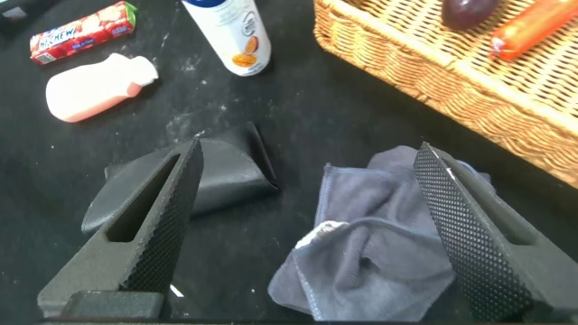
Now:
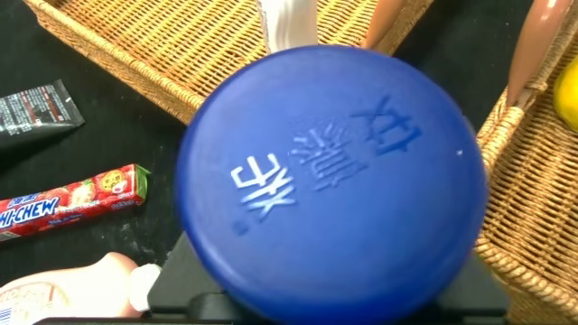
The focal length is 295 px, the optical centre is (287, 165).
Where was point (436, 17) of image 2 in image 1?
out of view
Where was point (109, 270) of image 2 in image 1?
[115, 62]
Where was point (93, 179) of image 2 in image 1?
[96, 13]
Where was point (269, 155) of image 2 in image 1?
out of view
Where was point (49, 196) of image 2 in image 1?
[68, 26]
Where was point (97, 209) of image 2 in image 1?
[102, 34]
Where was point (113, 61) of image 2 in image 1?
out of view
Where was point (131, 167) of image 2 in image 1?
[121, 3]
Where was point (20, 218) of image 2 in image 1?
[53, 42]
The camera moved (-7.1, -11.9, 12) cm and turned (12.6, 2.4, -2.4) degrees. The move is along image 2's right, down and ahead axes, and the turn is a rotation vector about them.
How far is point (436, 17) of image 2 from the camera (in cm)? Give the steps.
In image 1: out of view, so can't triangulate
Depth ≈ 28.2 cm
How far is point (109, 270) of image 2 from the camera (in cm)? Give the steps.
In image 1: (115, 62)
Lens distortion: small
Without the rotation = (115, 62) rotated by (-12.6, -2.4, 2.4) degrees = (111, 122)
Parallax in y = 122 - 270 = -148 px
Pixels from centre = 122 - 165 = -43 px
Depth = (focal length · move down - pixels from centre · move ahead) / parallax = (295 · (-11.9) - (-43) · 12) / (-148) = (-3510.5 - (-516)) / (-148) = -2994.5 / (-148) = 20.2 cm
